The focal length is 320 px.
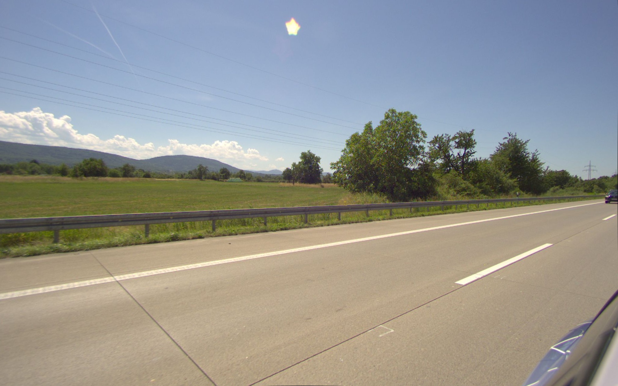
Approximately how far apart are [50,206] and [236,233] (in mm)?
25506

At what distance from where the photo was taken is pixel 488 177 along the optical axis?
1980 inches

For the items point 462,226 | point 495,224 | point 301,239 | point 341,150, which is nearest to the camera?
point 301,239

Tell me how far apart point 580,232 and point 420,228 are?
17.3 feet

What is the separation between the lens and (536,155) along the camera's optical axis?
63233mm

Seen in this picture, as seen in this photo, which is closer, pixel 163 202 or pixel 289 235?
pixel 289 235

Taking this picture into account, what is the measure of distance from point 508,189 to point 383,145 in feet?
113

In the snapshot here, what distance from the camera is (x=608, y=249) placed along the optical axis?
785 centimetres

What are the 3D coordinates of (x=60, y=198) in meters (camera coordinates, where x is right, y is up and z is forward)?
(-26.95, -1.00, 35.26)

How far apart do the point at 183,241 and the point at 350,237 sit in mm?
4688

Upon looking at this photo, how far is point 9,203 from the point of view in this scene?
29.2 m

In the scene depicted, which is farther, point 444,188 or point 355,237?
point 444,188

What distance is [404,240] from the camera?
8983 mm

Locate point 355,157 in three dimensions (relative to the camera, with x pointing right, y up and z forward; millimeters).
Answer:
(5786, 3488, 36205)

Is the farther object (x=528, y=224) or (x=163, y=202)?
(x=163, y=202)

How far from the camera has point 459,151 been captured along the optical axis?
157 ft

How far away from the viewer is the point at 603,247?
817cm

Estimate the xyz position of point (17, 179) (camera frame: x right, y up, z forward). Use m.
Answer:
(-59.81, 1.89, 66.46)

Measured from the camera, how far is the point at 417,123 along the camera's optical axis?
34320 millimetres

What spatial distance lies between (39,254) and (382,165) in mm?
29835

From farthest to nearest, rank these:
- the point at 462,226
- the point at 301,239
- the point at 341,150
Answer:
1. the point at 341,150
2. the point at 462,226
3. the point at 301,239

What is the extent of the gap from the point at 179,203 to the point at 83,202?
9309mm

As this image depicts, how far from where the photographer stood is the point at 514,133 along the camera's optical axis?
6325cm
